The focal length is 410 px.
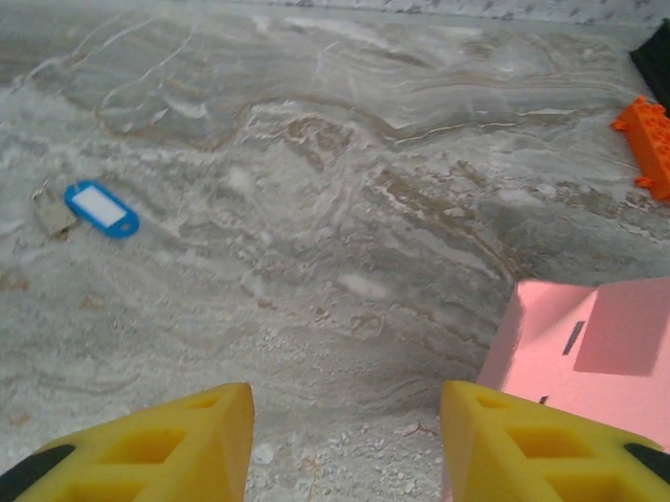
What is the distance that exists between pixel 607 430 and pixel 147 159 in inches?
11.20

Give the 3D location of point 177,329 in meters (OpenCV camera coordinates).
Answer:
(-0.093, 0.045, 0.234)

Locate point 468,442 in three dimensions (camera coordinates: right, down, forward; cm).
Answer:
(2.3, 3.5, 7.4)

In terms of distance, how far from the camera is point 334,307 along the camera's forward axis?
25.9cm

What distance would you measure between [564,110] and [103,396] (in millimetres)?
436

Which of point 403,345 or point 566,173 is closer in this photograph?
point 403,345

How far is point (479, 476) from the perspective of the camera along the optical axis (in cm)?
6.9

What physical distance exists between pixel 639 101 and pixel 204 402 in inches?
18.67

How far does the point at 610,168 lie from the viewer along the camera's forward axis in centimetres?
36.9

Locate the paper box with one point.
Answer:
(586,357)

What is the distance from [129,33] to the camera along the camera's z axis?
314 mm

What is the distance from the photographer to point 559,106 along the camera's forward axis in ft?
1.278

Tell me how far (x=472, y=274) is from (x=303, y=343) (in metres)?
0.131

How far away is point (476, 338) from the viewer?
10.71 inches

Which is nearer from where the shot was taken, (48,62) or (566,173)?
(48,62)

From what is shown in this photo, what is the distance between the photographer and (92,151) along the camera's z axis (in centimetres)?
26.7

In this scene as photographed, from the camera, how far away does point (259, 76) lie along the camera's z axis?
324 millimetres

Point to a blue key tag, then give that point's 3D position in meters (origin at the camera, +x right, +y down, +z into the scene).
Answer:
[102, 208], at (-0.145, -0.026, 0.249)

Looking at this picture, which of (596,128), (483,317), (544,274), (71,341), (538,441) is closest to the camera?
(538,441)
